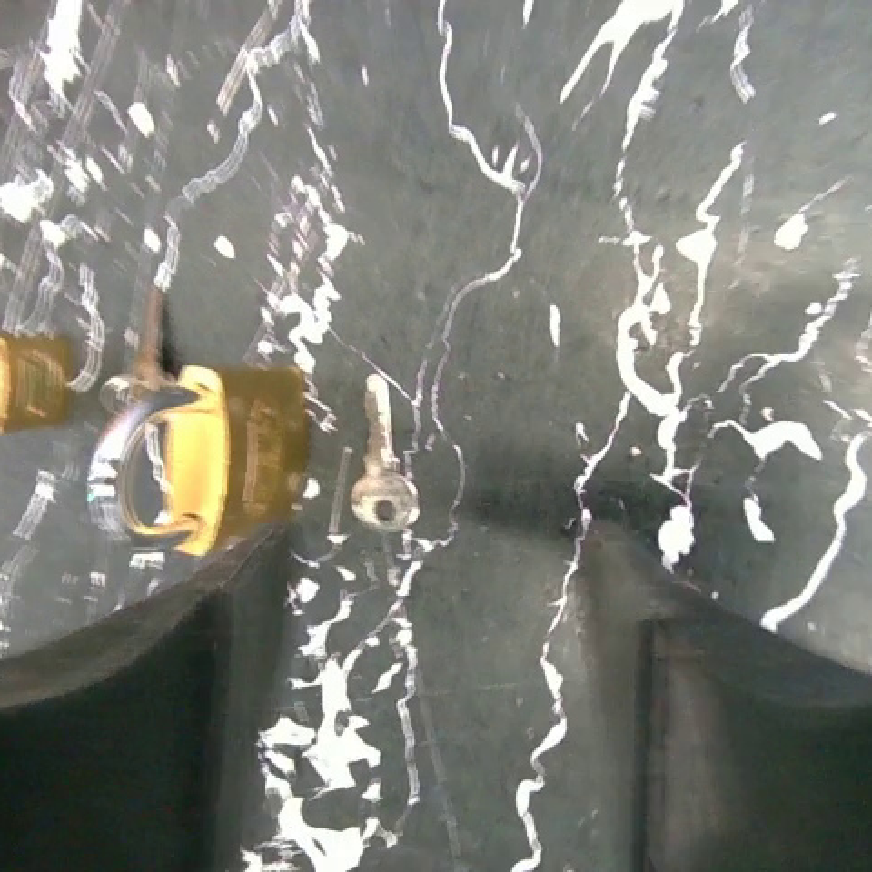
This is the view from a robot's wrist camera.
After going 80 mm forward, am I still short of the large padlock near (233, 413)? Yes or no?
No.

Let me know if the silver key near (382, 498) or the small padlock near (19, 364) is nearer to the fingertips.
That's the silver key.

Sideways, where's the large padlock near (233, 413) compared to the fingertips, in mm?
52 mm to the left or so.

